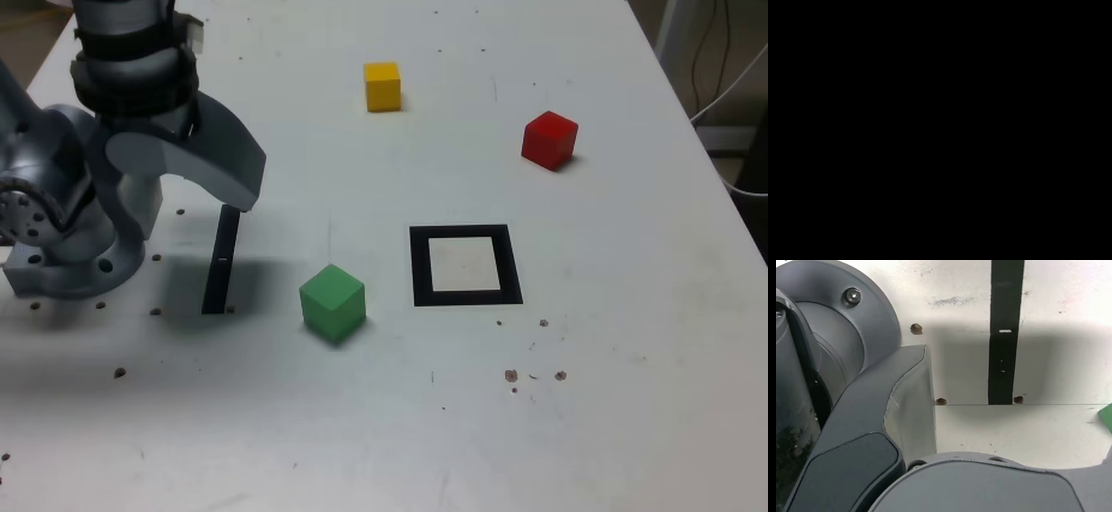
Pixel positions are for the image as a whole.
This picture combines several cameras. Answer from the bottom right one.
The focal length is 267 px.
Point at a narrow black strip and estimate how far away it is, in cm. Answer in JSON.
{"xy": [1008, 303], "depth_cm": 17.5}
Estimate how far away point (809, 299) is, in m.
0.162
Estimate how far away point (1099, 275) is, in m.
0.160
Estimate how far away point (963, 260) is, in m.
0.162
